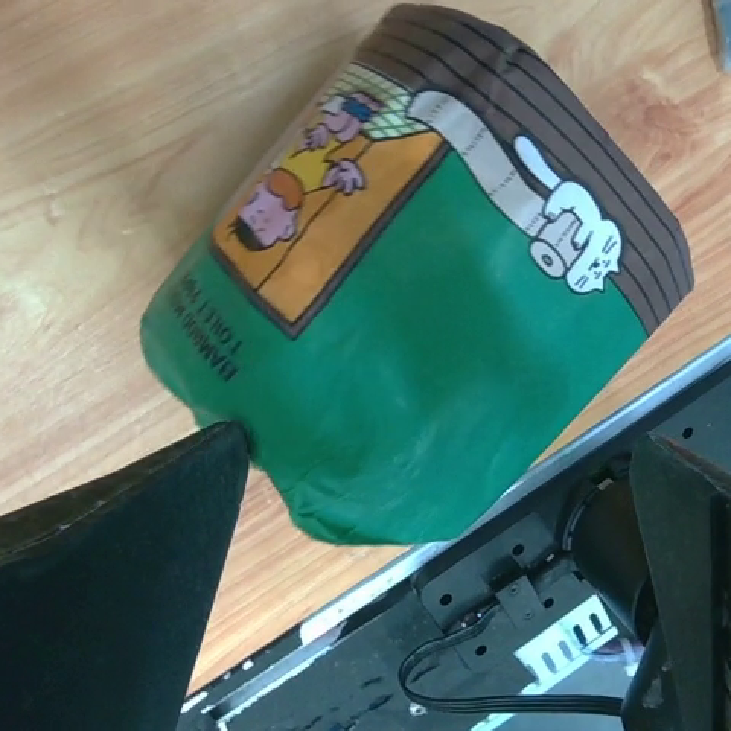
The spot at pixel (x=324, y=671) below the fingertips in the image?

yes

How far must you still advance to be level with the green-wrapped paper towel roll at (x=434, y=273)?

1.0in

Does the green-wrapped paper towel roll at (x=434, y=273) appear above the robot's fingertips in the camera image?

yes

